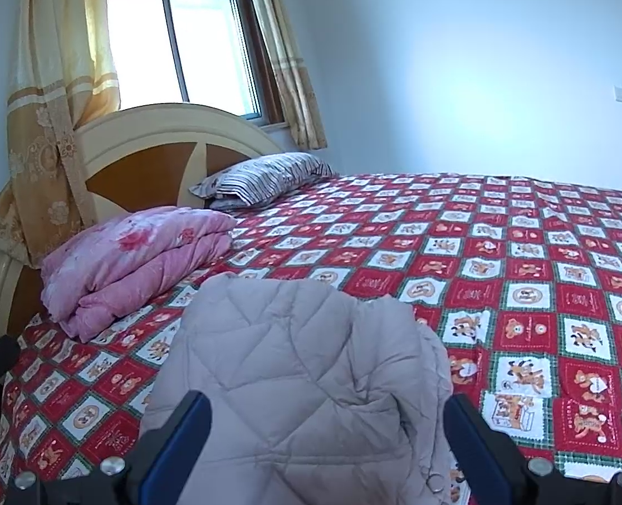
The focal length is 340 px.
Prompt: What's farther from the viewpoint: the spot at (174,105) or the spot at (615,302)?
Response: spot at (174,105)

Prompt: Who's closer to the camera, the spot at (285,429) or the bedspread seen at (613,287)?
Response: spot at (285,429)

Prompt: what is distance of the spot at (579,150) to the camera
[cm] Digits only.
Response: 157.9

